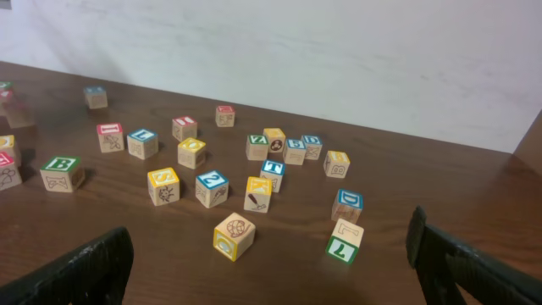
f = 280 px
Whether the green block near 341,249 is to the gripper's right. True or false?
true

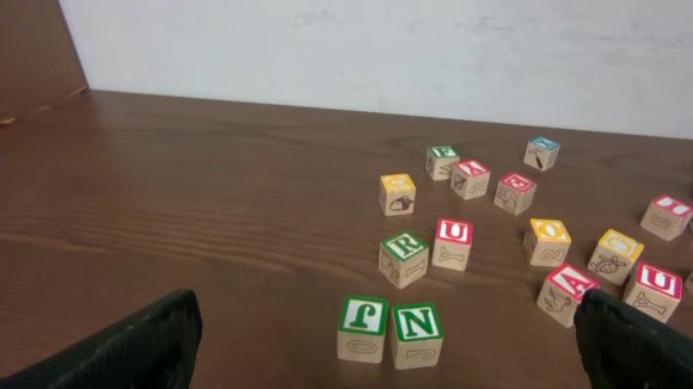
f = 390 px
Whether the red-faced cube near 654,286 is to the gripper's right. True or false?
true

